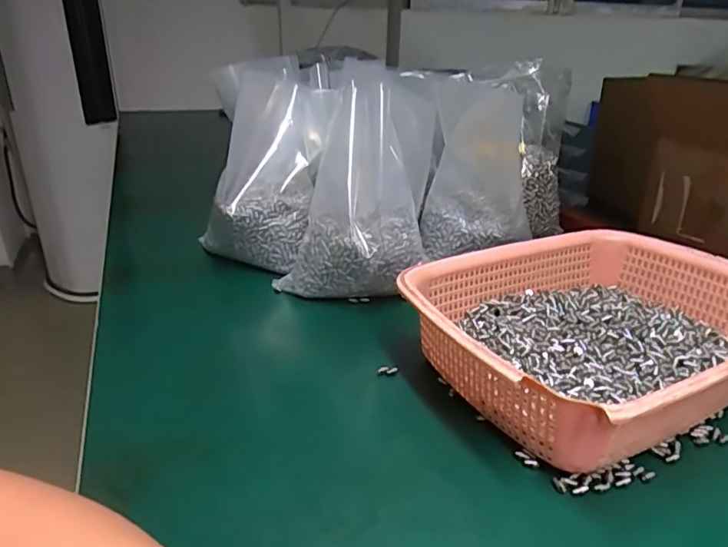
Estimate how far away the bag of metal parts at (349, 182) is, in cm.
52.7
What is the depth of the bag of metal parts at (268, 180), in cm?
60.1
